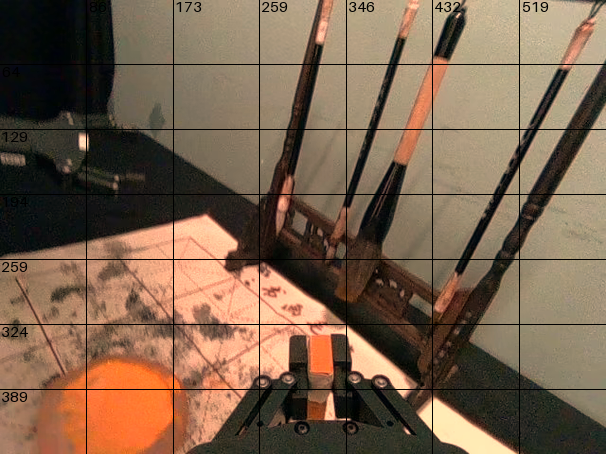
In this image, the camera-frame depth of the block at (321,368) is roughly 0.140 m.
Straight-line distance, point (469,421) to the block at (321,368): 0.272 m.
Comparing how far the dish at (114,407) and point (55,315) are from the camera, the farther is point (55,315).
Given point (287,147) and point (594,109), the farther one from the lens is point (287,147).
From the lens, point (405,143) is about 0.296 m away.
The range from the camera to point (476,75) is 0.387 m.
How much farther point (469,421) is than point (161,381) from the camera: 0.051 m.
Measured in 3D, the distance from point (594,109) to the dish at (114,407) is 0.366 m.
